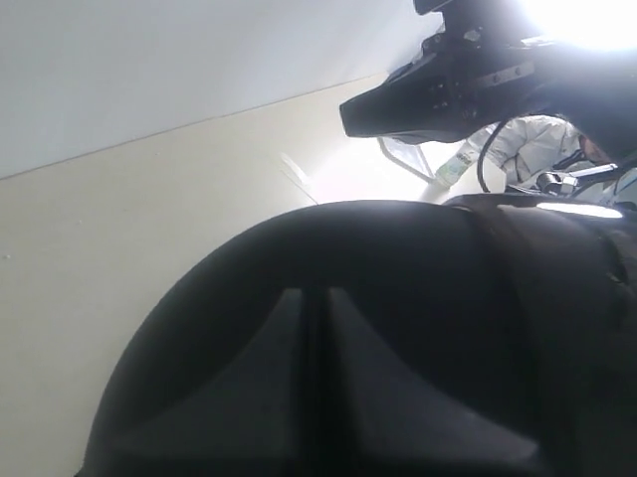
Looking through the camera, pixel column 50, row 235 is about five hundred forty millimetres away.
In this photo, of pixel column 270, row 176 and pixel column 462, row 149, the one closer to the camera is pixel column 270, row 176.
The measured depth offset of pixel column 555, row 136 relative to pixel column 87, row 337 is one thousand seven hundred twenty-seven millimetres.
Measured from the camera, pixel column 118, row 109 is six hundred forty-two millimetres away.
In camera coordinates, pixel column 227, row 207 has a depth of seven hundred fifty-six millimetres.
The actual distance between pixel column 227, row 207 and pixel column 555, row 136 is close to one thousand nine hundred sixteen millimetres.
